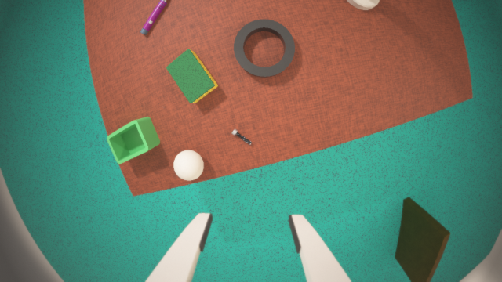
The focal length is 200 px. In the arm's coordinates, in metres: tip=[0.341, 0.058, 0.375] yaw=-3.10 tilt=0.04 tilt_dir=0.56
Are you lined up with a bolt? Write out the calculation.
Bolt: at (241, 136)
Where the gripper would land: (257, 132)
Gap right in the picture ~ -0.030 m
Gap up in the picture ~ -0.006 m
Picture right, in the arm's axes = (cos(yaw), sin(yaw)) = (cos(-3.10), sin(-3.10)) = (-0.999, -0.042)
Picture up, in the arm's axes = (-sin(yaw), cos(yaw)) = (0.042, -0.999)
Move = gap right * picture right + gap up * picture up = -0.030 * (-0.999, -0.042) + (-0.006) * (0.042, -0.999) = (0.030, 0.007) m
New position = tip + move = (0.341, 0.058) + (0.030, 0.007) = (0.371, 0.065) m
Distance to move = sqrt(0.030**2 + 0.007**2) = 0.031 m
Lined up (within 0.02 m)? 0.031 >= 0.02, so no
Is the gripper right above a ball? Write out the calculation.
Ball: at (188, 165)
Where the gripper would land: (257, 132)
Gap right in the picture ~ -0.124 m
Gap up in the picture ~ -0.052 m
Picture right, in the arm's axes = (cos(yaw), sin(yaw)) = (cos(-3.10), sin(-3.10)) = (-0.999, -0.042)
Picture up, in the arm's axes = (-sin(yaw), cos(yaw)) = (0.042, -0.999)
Move = gap right * picture right + gap up * picture up = -0.124 * (-0.999, -0.042) + (-0.052) * (0.042, -0.999) = (0.122, 0.057) m
New position = tip + move = (0.341, 0.058) + (0.122, 0.057) = (0.463, 0.115) m
Distance to move = sqrt(0.122**2 + 0.057**2) = 0.135 m
Lined up (within 0.02 m)? 0.135 >= 0.02, so no
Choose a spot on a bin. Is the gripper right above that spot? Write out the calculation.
Bin: at (133, 139)
Where the gripper would land: (257, 132)
Gap right in the picture ~ -0.283 m
Gap up in the picture ~ -0.019 m
Picture right, in the arm's axes = (cos(yaw), sin(yaw)) = (cos(-3.10), sin(-3.10)) = (-0.999, -0.042)
Picture up, in the arm's axes = (-sin(yaw), cos(yaw)) = (0.042, -0.999)
Move = gap right * picture right + gap up * picture up = -0.283 * (-0.999, -0.042) + (-0.019) * (0.042, -0.999) = (0.282, 0.031) m
New position = tip + move = (0.341, 0.058) + (0.282, 0.031) = (0.623, 0.089) m
Distance to move = sqrt(0.282**2 + 0.031**2) = 0.284 m
Lined up (within 0.02 m)? 0.284 >= 0.02, so no
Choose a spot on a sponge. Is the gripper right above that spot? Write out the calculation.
Sponge: at (191, 76)
Where the gripper would land: (257, 132)
Gap right in the picture ~ -0.120 m
Gap up in the picture ~ 0.110 m
Picture right, in the arm's axes = (cos(yaw), sin(yaw)) = (cos(-3.10), sin(-3.10)) = (-0.999, -0.042)
Picture up, in the arm's axes = (-sin(yaw), cos(yaw)) = (0.042, -0.999)
Move = gap right * picture right + gap up * picture up = -0.120 * (-0.999, -0.042) + 0.110 * (0.042, -0.999) = (0.124, -0.105) m
New position = tip + move = (0.341, 0.058) + (0.124, -0.105) = (0.465, -0.047) m
Distance to move = sqrt(0.124**2 + (-0.105)**2) = 0.162 m
Lined up (within 0.02 m)? 0.162 >= 0.02, so no
